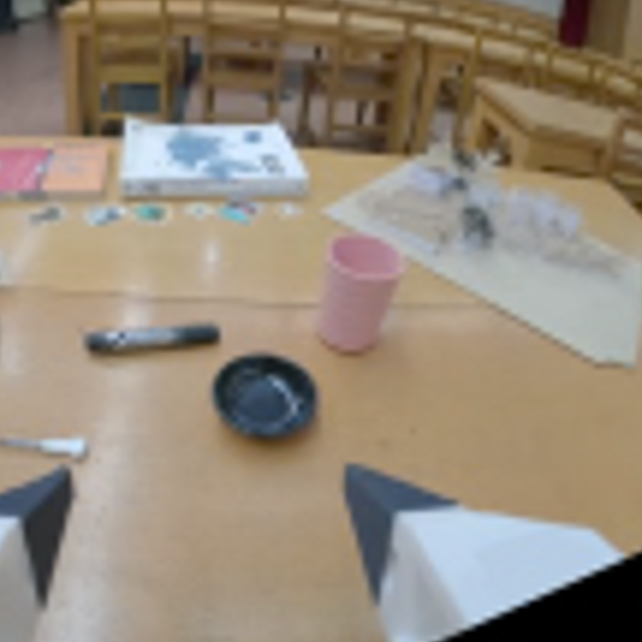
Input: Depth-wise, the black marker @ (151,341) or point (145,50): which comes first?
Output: black marker @ (151,341)
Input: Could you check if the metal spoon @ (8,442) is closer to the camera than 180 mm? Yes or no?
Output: no
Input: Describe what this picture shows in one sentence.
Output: A gripper reaches over a wooden table holding a pink cup, a small black dish, a dark marker and some other items, with wooden chairs and more tables behind.
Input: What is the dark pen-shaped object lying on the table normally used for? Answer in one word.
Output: Writing
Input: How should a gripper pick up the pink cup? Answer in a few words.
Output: Gently, by its sides, keeping it upright
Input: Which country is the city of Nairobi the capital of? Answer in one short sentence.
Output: Nairobi is the capital of Kenya.
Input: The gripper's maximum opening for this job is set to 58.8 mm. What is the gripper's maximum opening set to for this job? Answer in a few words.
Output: 58.8 mm
